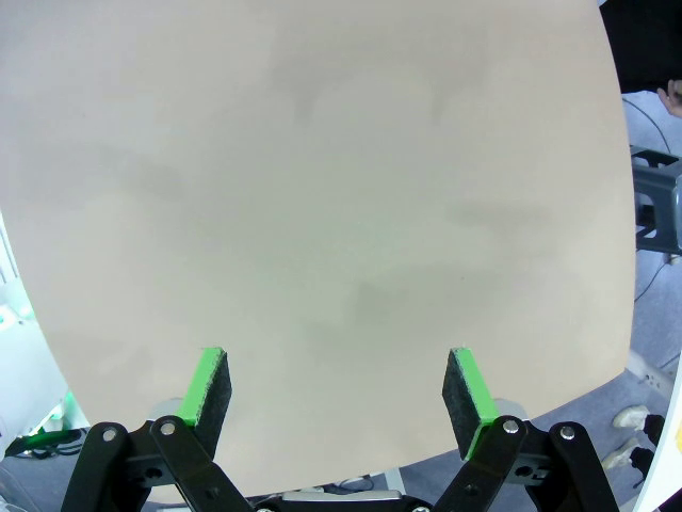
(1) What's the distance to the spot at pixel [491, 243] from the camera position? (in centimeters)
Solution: About 30.6 centimeters
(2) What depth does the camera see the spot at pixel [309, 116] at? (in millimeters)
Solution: About 266 millimeters
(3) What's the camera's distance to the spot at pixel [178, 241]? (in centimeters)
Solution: About 27.9 centimeters
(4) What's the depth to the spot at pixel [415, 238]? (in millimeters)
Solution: About 298 millimeters
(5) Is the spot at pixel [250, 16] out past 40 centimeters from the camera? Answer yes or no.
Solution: No
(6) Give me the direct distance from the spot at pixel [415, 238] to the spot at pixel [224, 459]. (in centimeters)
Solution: About 27.8 centimeters
